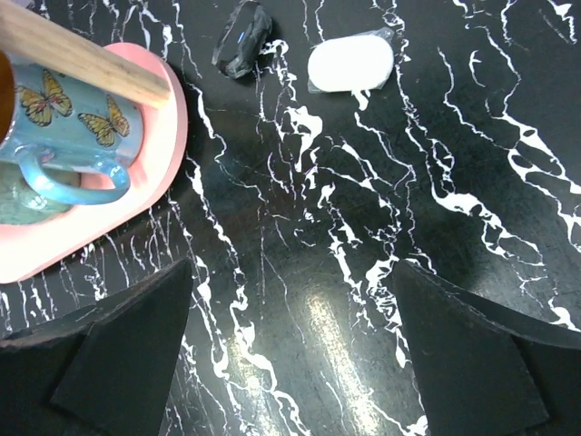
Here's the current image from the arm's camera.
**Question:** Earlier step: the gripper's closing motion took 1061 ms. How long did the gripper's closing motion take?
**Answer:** The gripper's closing motion took 1061 ms.

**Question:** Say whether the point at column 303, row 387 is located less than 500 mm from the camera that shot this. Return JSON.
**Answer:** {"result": true}

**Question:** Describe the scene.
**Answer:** A black marble-patterned surface fills most of the view, with two dark gripper fingers at the bottom. At the upper left, a pink tray or rack holds a blue mug decorated with butterflies, along with a wooden piece and a greenish item. A small black object and a small white one lie near the top.

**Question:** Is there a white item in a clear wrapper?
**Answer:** Yes, a small white item that looks clear-wrapped lies near the top of the view.

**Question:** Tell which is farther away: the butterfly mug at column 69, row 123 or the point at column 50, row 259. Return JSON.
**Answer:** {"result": "point at column 50, row 259"}

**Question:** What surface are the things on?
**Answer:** They are on a glossy black surface with white marble-like veins.

